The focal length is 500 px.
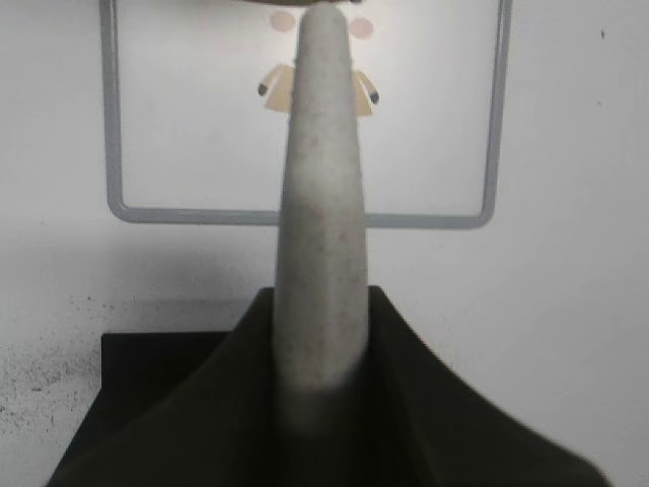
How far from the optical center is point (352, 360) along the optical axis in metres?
0.087

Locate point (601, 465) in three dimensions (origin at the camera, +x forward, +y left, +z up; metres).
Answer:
(0.351, -0.193, -0.169)

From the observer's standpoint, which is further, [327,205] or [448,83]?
[448,83]

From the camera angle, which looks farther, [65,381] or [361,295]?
[65,381]

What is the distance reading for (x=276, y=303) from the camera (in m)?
0.093

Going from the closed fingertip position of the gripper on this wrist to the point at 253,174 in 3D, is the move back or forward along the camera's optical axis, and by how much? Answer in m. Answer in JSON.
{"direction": "forward", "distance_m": 0.161}

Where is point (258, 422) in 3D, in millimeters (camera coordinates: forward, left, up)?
(76, 10, -30)

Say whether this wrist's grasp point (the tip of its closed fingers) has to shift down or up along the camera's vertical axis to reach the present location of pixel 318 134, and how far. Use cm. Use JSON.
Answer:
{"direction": "up", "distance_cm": 4.3}

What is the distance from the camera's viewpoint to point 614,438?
0.349 metres

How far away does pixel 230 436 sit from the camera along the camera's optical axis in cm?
6.4

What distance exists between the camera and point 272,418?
9.3 centimetres

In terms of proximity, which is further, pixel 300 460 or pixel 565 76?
pixel 565 76

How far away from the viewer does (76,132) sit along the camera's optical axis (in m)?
0.269

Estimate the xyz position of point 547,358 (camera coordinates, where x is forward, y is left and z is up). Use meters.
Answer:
(0.333, -0.146, -0.089)

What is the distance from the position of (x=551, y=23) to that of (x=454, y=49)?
0.204 feet

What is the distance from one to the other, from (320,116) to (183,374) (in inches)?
9.48

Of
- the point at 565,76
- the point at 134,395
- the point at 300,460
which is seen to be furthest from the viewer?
the point at 565,76

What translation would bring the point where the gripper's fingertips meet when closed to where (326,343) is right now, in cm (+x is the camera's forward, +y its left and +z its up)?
(-3.5, -0.1, 0.5)

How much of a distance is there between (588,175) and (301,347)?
29.1 cm

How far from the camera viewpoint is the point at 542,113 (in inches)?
12.01

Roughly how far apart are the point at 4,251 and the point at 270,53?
0.181m

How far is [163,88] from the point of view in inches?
10.54

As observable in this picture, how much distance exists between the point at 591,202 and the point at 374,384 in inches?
11.10

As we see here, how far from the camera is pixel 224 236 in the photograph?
0.953ft

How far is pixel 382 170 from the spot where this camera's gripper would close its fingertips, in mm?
184

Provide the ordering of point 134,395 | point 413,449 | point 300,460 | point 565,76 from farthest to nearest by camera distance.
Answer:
point 565,76 → point 134,395 → point 300,460 → point 413,449

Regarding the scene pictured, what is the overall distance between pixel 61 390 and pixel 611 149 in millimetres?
363
